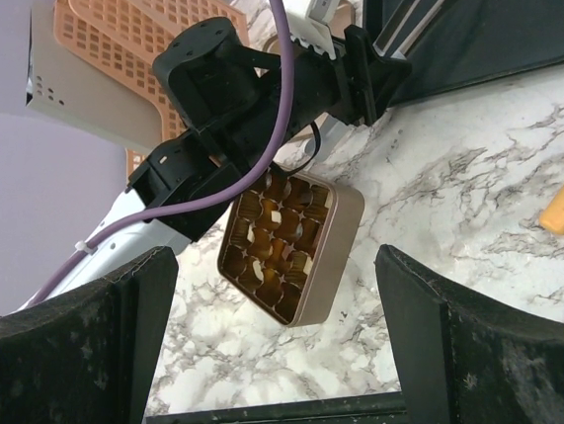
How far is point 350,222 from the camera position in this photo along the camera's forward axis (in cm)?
46.7

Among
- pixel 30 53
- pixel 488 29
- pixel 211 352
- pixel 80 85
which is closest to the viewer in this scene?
pixel 488 29

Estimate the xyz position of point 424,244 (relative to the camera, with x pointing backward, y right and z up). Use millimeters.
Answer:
(-414, 153, -35)

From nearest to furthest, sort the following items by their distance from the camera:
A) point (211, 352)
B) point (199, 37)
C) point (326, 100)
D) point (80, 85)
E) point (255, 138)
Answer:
point (199, 37)
point (255, 138)
point (326, 100)
point (80, 85)
point (211, 352)

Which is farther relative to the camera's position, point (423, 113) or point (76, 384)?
point (423, 113)

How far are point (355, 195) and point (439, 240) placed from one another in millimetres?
111

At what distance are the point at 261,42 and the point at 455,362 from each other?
68.1 centimetres

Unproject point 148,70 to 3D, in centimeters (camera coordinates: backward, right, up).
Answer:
(-72.8, -25.2, 26.7)

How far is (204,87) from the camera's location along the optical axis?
29.3cm

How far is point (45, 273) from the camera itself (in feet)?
2.802

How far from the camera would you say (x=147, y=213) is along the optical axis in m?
0.308

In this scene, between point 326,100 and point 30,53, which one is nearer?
point 326,100

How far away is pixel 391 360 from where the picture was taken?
1.405 ft

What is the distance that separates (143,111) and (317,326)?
48.6cm

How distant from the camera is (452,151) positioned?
0.401 m

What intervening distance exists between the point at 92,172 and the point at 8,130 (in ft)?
0.662

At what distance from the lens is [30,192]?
895 mm

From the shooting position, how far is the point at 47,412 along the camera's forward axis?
2.87 inches

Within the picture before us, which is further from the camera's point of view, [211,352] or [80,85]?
[211,352]

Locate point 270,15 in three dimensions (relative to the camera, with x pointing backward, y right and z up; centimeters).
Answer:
(-66.1, -2.0, 34.0)

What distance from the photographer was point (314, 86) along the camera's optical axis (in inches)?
13.49

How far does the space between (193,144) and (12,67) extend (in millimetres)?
711

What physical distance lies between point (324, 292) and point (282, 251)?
82 mm
